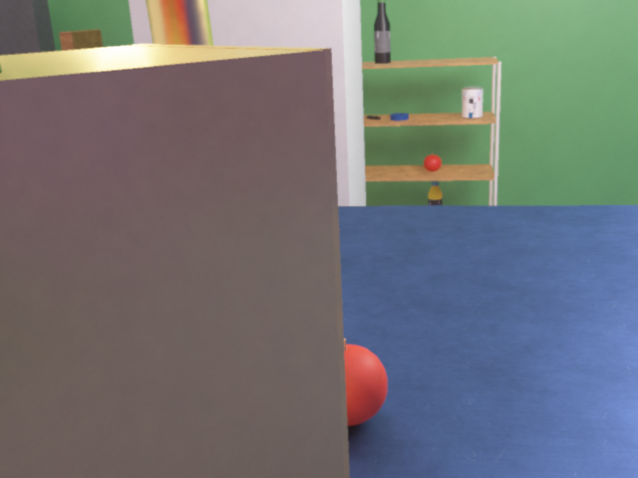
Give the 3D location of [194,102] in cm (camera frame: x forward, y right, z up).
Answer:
(36.8, -6.5, 7.2)

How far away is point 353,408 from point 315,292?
0.537 feet

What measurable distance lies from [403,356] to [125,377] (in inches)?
15.28

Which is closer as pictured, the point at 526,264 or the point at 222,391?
the point at 222,391

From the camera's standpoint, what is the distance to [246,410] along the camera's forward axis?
0.436 metres

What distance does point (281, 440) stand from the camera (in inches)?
18.07

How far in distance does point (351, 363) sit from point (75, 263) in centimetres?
28.7

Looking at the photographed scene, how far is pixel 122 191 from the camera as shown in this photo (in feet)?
1.165

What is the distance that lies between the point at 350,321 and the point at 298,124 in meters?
0.423

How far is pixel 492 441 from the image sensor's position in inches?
22.39

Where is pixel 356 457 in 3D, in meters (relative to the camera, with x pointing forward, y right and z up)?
(0.558, 0.030, -0.174)

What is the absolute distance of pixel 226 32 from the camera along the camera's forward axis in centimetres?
183.0

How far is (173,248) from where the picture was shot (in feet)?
1.246

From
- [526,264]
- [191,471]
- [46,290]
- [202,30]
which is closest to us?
[46,290]

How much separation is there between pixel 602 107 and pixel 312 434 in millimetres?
2681

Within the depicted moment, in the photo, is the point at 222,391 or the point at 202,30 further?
the point at 202,30

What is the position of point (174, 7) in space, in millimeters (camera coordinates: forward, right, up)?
(666, -137, 220)

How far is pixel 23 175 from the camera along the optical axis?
324mm

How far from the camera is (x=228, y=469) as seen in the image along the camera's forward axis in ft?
1.435

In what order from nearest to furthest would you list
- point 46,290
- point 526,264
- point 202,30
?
point 46,290 → point 202,30 → point 526,264

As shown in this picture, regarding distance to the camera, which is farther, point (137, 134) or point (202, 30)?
point (202, 30)

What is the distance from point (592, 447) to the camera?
1.820 feet

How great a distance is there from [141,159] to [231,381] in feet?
0.486
